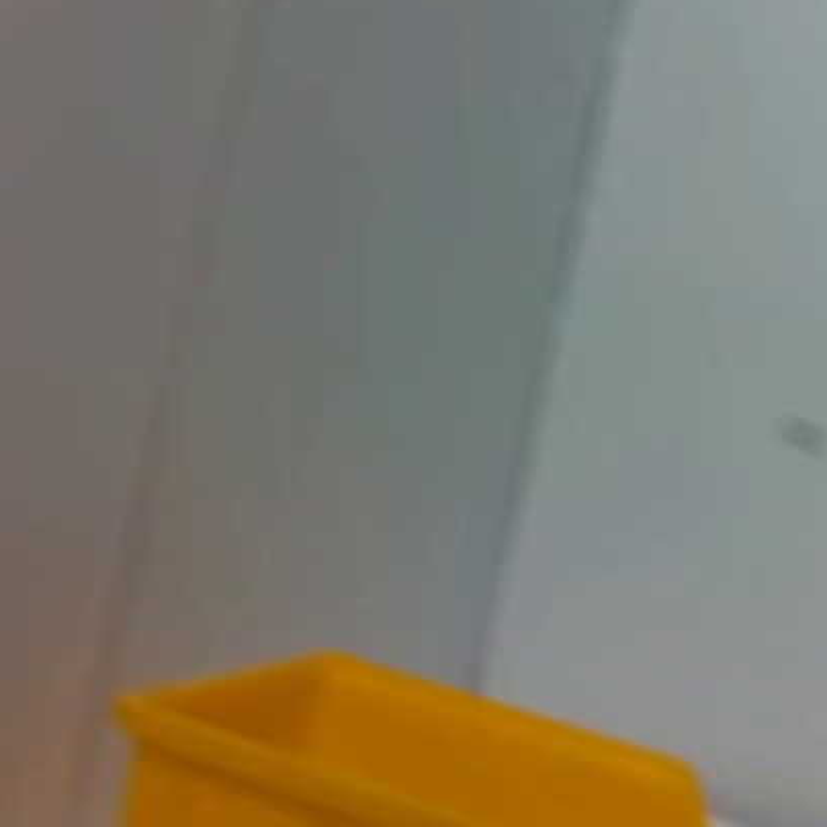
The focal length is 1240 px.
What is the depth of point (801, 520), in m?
0.860
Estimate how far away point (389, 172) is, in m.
0.735
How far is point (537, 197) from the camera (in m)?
0.940
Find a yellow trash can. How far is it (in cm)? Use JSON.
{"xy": [332, 740], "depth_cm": 55.9}
